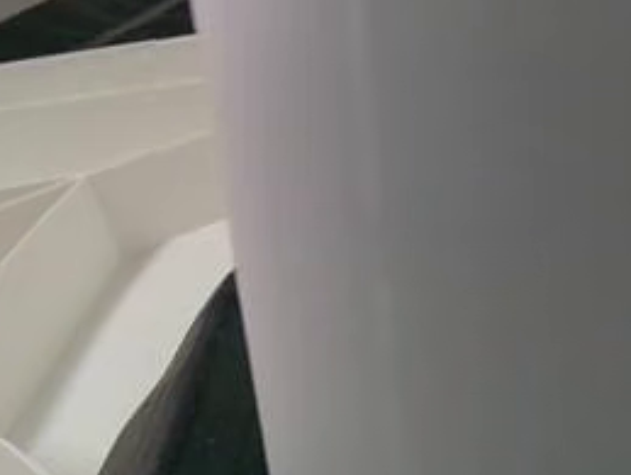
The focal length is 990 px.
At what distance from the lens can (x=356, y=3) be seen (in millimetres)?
46

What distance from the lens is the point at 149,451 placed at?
67mm

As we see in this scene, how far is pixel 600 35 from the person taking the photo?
0.04 metres

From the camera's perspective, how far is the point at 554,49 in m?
0.04

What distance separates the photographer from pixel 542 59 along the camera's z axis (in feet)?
0.14

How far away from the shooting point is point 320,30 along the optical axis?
47 millimetres

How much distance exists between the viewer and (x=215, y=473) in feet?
0.21

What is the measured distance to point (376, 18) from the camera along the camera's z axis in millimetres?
46
